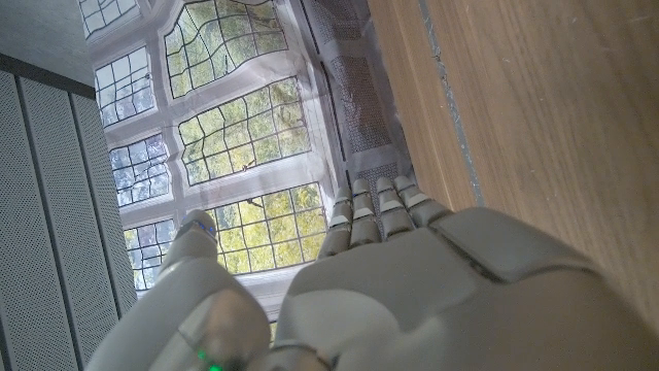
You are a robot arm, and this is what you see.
Estimate the camera's range to the spot at x=97, y=188.
A) 412.5 cm
B) 229.8 cm
C) 71.4 cm
D) 128.1 cm
Answer: D) 128.1 cm
Estimate, in the real 3D scene, the distance from the spot at x=120, y=155 to the spot at x=438, y=184.
A) 167.8 cm
B) 84.7 cm
C) 42.8 cm
Answer: B) 84.7 cm
How far off is the spot at x=438, y=184 from whoever took this picture?
A) 75.9 cm
B) 40.6 cm
Answer: B) 40.6 cm
Answer this for the image: the spot at x=120, y=155 closer to the camera than the spot at x=562, y=89?
A) No
B) Yes
Answer: A) No
Tell me the distance from the viewpoint to the spot at x=229, y=126.
A) 56.5 cm
B) 81.2 cm
Answer: A) 56.5 cm
Please give distance of the spot at x=229, y=126 from the spot at x=562, y=89.
A) 57.7 cm
B) 41.1 cm
Answer: A) 57.7 cm
Is it more than 36 cm from the camera to the spot at x=206, y=131?
A) No
B) Yes
Answer: B) Yes
